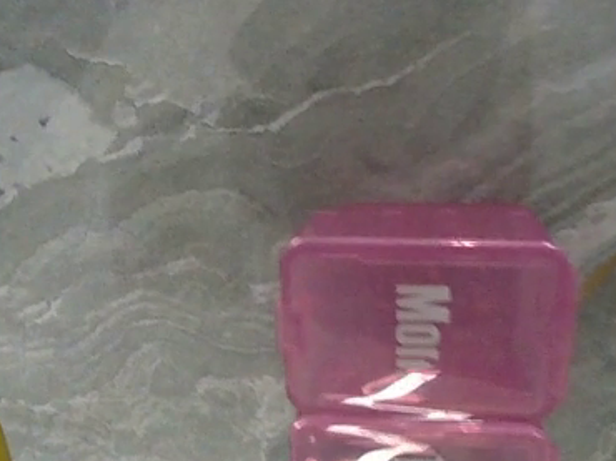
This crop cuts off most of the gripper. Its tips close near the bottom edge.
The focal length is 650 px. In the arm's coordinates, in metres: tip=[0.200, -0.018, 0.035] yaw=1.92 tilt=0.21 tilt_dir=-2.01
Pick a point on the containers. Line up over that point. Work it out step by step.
Containers: at (422, 396)
Going straight down, the gripper lands at: (334, 428)
Error right in the picture ~ 0.012 m
Error up in the picture ~ 0.006 m
Picture right, in the arm's axes = (cos(yaw), sin(yaw)) = (cos(1.92), sin(1.92)) = (-0.342, 0.940)
Picture up, in the arm's axes = (-sin(yaw), cos(yaw)) = (-0.940, -0.342)
Move = error right * picture right + error up * picture up = 0.012 * (-0.342, 0.940) + 0.006 * (-0.940, -0.342) = (-0.010, 0.009) m
Target = tip + move = (0.200, -0.018) + (-0.010, 0.009) = (0.190, -0.009) m
Length of the move = sqrt((-0.010)**2 + 0.009**2) = 0.013 m
Lined up before moving (within 0.02 m)? 0.013 < 0.02, so yes
